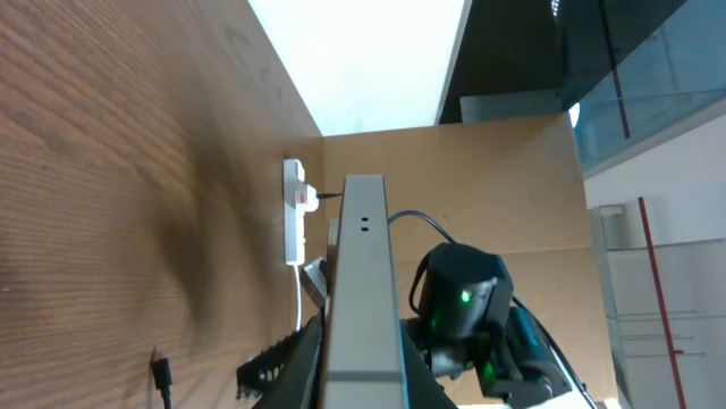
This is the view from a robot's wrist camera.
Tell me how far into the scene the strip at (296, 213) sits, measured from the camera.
Looks like 28 inches.
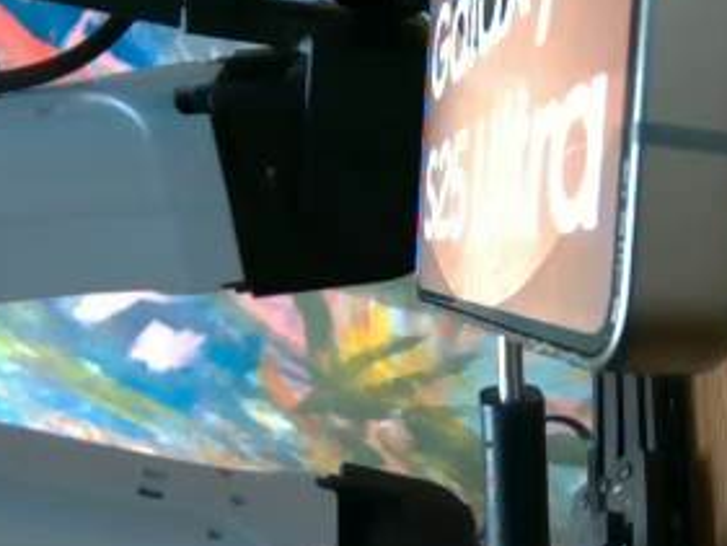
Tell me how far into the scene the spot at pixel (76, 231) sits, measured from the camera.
Looks like 9 inches.
